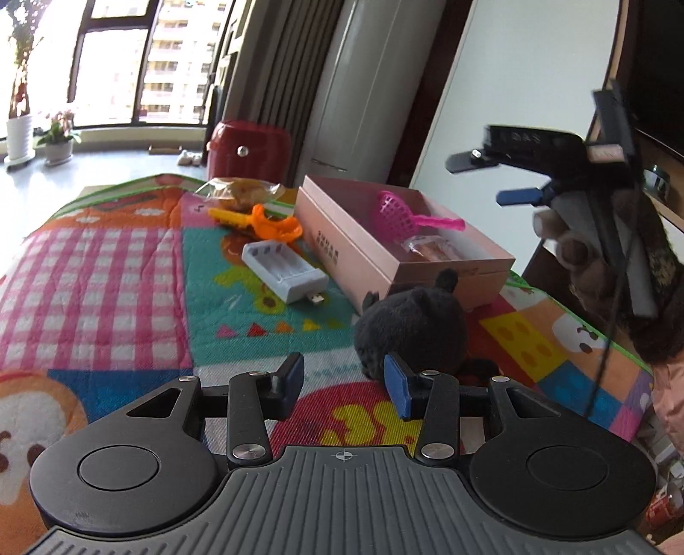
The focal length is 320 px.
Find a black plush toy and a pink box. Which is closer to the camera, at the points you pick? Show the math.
Black plush toy: pixel (411, 327), depth ≈ 19.3 cm
Pink box: pixel (364, 255), depth ≈ 27.5 cm
Compare the depths: 19.3 < 27.5
Closer: black plush toy
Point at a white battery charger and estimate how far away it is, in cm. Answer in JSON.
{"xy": [284, 268], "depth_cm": 29.3}
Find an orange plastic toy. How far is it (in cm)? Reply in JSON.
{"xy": [265, 224], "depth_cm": 33.2}
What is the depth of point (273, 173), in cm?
92.4
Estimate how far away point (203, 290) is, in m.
0.254
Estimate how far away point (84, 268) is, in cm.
21.8
